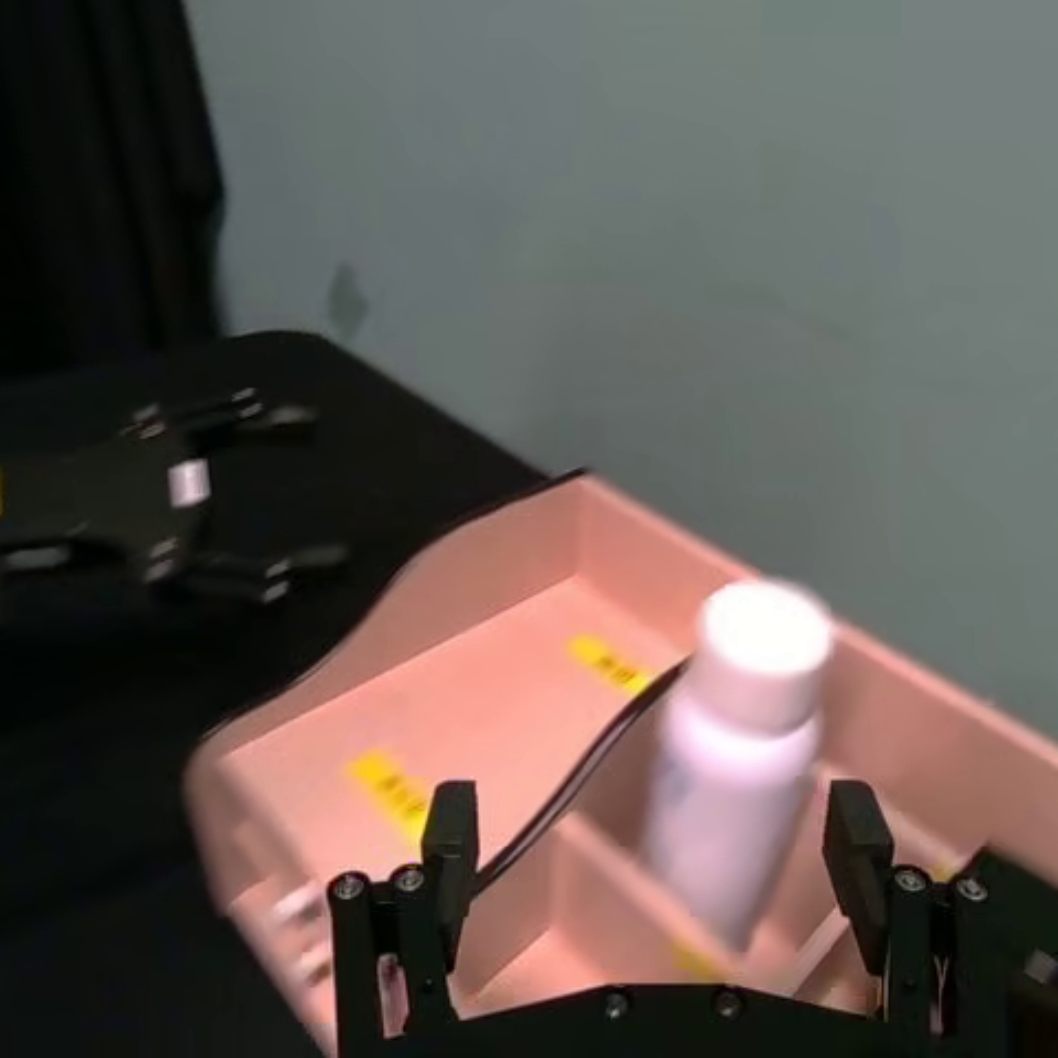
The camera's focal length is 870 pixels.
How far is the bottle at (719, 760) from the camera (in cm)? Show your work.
Actual size ≈ 4.3 cm
Opposite edges: (658, 750), (813, 777)
Apparent size = √((813 − 658)² + (777 − 750)²) = 157 px
Distance from the camera = focal length × actual size / apparent size = 870 × 4.3 / 157 = 23.8 cm
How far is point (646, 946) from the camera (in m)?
0.255
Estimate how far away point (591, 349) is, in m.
0.594
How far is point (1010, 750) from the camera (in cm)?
27.6
